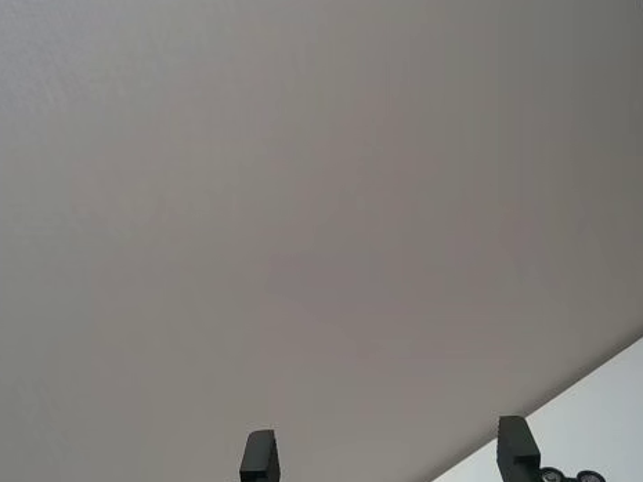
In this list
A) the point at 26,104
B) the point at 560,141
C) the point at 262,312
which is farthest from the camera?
the point at 560,141

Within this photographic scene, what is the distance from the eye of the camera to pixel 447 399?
449mm

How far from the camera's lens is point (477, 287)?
0.448 m

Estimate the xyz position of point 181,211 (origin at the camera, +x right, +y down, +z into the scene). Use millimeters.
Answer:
(-86, -18, 343)

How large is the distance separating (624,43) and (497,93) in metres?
0.166

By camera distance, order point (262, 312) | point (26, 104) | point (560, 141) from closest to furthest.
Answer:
point (26, 104) < point (262, 312) < point (560, 141)

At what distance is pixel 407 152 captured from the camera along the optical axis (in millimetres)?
404

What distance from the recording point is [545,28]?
447mm

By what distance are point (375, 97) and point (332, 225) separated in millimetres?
95

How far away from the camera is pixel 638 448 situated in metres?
0.353

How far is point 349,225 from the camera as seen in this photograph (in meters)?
0.392

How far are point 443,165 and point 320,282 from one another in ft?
0.436

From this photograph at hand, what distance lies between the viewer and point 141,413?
0.351m

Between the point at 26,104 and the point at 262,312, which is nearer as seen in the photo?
the point at 26,104

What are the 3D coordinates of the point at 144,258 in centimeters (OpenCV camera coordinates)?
(-10.8, 1.1, 33.9)

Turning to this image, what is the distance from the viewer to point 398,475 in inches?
17.37

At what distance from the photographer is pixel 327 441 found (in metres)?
0.405

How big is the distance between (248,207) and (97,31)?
0.426 ft

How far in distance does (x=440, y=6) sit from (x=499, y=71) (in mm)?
72

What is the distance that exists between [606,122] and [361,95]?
0.860ft

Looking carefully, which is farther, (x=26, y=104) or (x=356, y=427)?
(x=356, y=427)

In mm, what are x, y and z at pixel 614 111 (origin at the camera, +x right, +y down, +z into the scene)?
(275, -122, 498)
